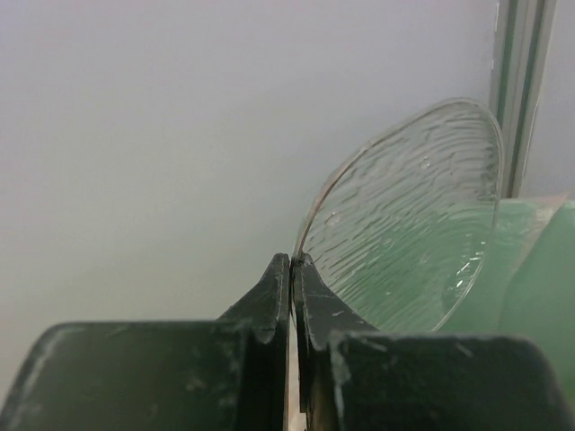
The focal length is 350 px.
From the viewpoint of this photo, the spot at pixel x=250, y=20 is 239 mm away.
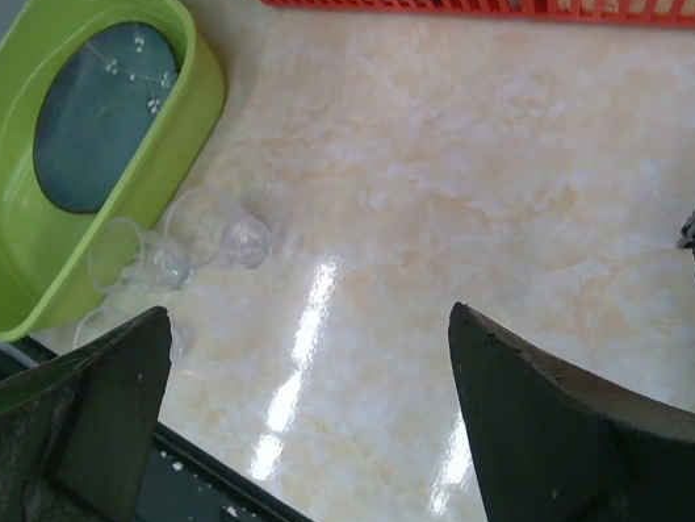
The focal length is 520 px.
From the viewpoint of this photo, the spot at pixel x=204, y=358 is 448 mm away.
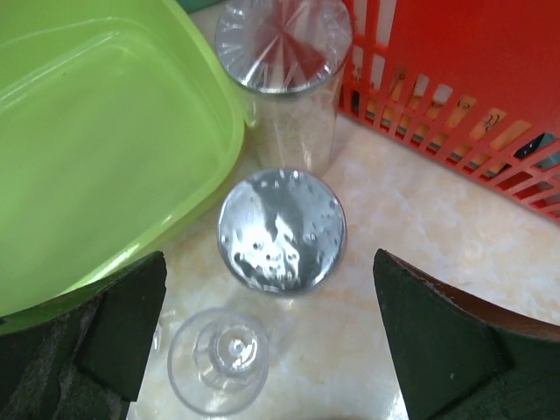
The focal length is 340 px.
From the viewpoint of this photo, the spot at pixel x=410, y=87 is 221 mm away.
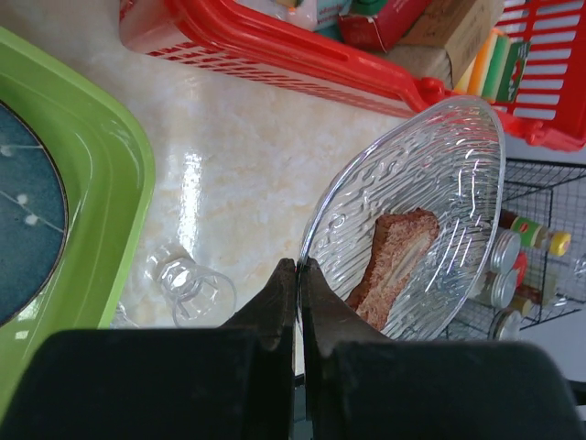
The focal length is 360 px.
From the viewpoint of this photo, the spot at pixel x=567, y=142 is 342 mm away.
